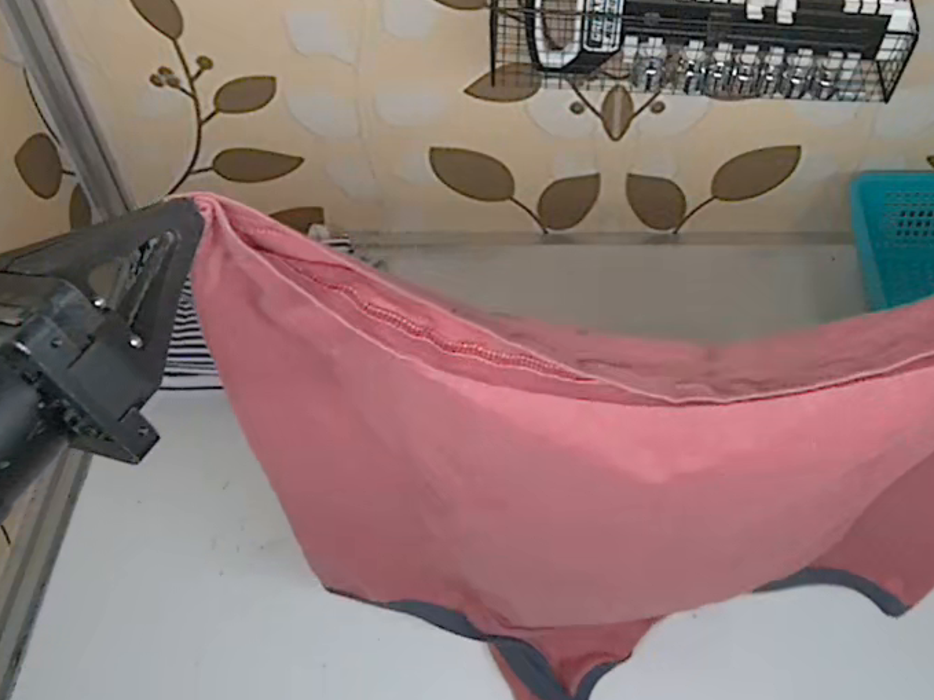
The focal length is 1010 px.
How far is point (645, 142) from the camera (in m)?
1.150
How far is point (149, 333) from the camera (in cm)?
41.0
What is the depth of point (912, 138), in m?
1.143
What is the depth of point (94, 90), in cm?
110.7
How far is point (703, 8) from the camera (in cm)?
83.8
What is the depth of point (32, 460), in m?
0.346
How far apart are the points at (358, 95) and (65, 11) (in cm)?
30.1
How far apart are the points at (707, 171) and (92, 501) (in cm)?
76.1
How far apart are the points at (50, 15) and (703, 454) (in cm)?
86.9
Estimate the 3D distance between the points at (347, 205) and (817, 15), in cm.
62.5
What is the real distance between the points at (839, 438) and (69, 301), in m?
0.363
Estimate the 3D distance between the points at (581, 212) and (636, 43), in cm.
38.2
